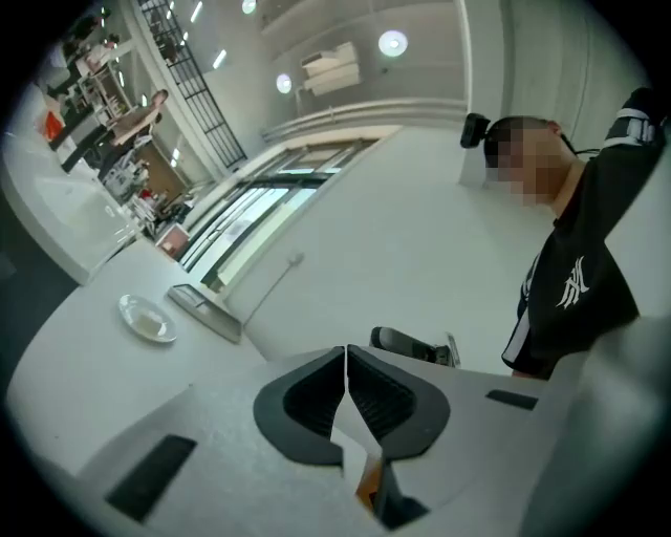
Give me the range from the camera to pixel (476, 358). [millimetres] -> Approx. 429 millimetres.
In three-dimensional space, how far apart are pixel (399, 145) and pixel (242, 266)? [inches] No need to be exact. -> Approx. 90 inches.
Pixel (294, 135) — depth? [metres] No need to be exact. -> Approx. 3.73 metres.
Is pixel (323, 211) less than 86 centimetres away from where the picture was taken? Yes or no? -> No.
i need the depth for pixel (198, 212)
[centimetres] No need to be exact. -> Approx. 284 centimetres.
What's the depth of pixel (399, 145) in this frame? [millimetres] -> Approx. 1705 millimetres.
